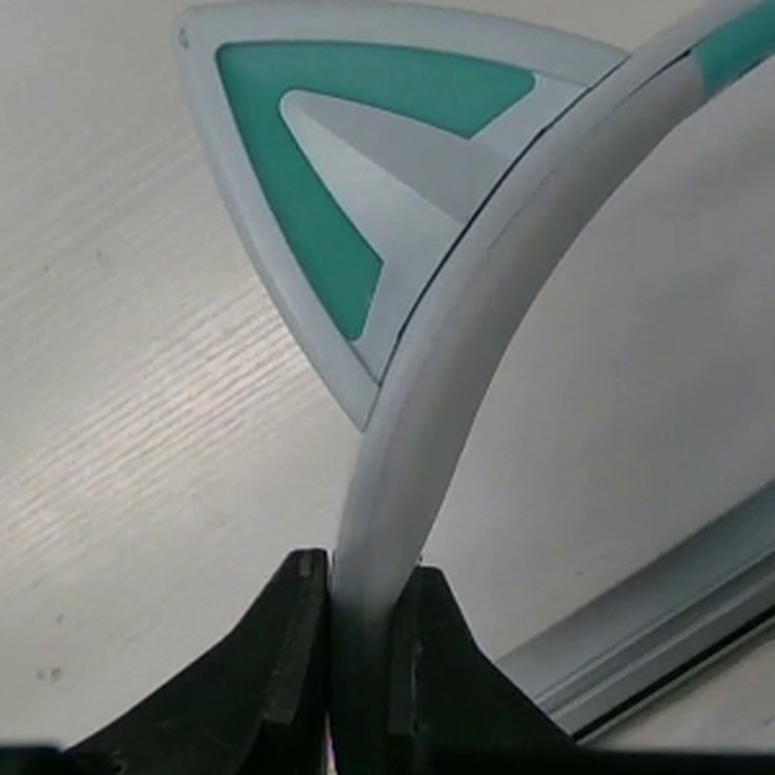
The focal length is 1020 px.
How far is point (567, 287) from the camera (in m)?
0.33
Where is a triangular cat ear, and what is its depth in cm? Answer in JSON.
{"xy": [361, 124], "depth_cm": 11.9}
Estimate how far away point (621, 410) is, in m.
0.33
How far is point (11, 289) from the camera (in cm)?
33.1
